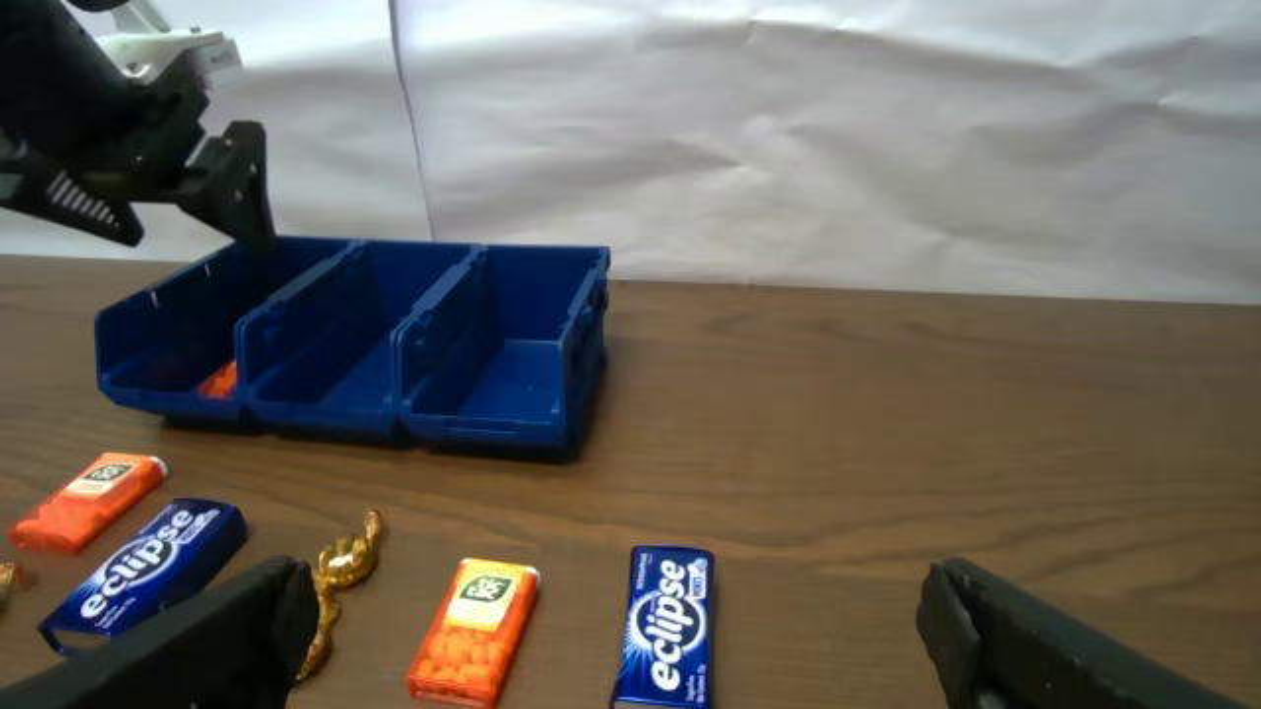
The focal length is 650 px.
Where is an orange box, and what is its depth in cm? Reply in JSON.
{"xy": [465, 652], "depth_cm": 26.3}
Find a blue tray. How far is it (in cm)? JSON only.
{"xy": [397, 337], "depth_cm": 36.9}
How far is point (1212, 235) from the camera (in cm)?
54.4
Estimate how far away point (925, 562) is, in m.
0.318
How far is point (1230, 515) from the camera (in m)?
0.344
